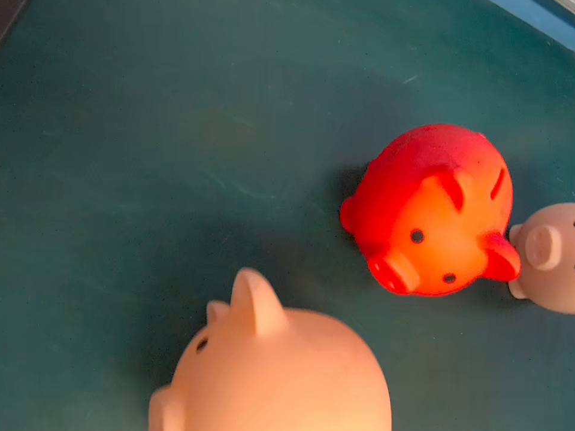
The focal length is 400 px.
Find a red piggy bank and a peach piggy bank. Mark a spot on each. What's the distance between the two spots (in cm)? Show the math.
Red piggy bank: pixel (427, 208), depth ≈ 24.3 cm
Peach piggy bank: pixel (272, 410), depth ≈ 16.9 cm
Offset across the image ≈ 11.8 cm
Depth offset = 24.3 − 16.9 = 7.4 cm
Total distance = √(offset across the image² + depth offset²) = √(11.8² + 7.4²) = 13.9 cm
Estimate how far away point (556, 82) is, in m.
0.516
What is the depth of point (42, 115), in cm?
21.7
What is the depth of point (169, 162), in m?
0.249
